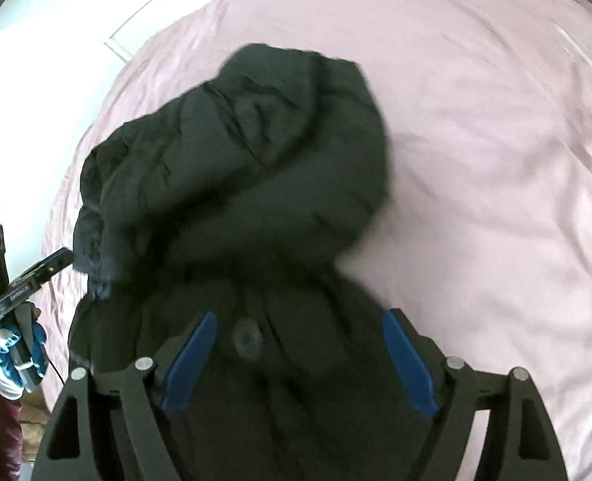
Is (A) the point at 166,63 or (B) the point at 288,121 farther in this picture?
(A) the point at 166,63

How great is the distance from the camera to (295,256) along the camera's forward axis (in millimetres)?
237

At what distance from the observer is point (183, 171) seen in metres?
0.238

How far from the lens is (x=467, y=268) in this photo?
19.5 centimetres

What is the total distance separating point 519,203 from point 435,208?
97 millimetres

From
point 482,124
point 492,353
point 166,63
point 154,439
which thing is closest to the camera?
point 154,439

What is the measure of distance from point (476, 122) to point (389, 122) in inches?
4.36

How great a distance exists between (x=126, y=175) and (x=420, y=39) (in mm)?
480

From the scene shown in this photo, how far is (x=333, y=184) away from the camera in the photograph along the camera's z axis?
0.638 feet

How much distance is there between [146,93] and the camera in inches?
22.98

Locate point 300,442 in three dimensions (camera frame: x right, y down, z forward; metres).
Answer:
(0.003, 0.170, 0.168)

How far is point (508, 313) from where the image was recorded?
0.541ft

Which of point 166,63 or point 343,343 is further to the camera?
point 166,63

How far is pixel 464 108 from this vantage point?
232 mm

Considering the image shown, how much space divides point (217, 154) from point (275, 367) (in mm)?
197

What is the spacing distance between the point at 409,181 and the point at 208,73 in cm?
49.3

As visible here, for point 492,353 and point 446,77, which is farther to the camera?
point 446,77

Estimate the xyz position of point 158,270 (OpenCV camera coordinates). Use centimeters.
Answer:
(-17.2, 3.6, 28.8)

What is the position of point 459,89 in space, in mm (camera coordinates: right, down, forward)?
(209, -196, 239)

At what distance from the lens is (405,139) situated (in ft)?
0.843

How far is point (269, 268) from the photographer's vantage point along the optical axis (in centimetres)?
24.3

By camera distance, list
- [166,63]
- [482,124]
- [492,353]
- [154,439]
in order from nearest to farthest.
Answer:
[154,439]
[492,353]
[482,124]
[166,63]

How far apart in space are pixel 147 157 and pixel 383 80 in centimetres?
32.5
